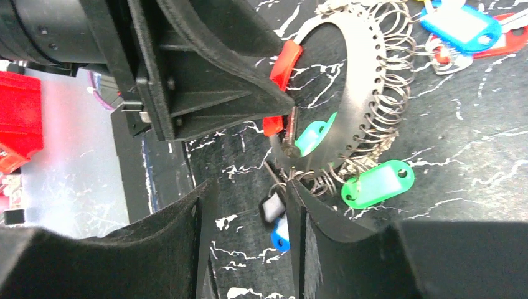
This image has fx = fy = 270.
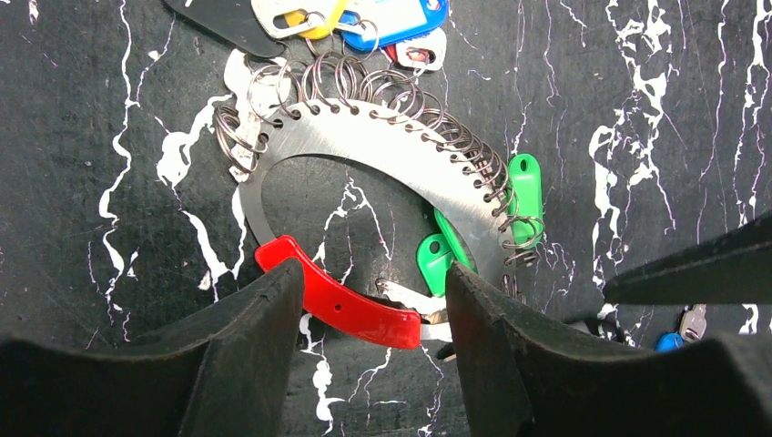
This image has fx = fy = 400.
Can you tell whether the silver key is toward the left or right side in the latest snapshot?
right
